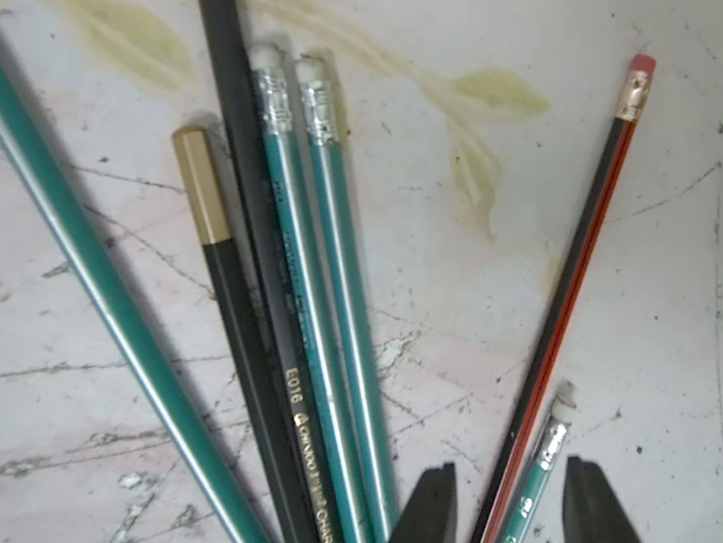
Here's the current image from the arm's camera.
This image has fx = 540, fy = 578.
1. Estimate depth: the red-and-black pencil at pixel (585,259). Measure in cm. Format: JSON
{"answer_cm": 15.3}
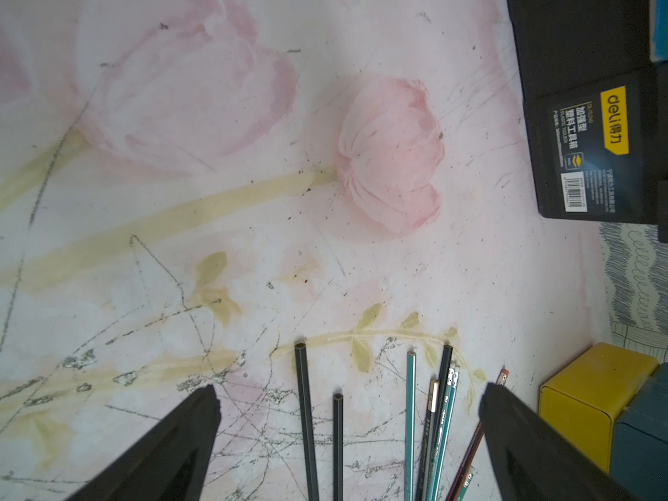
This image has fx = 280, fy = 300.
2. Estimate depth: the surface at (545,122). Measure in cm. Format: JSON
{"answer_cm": 27.2}
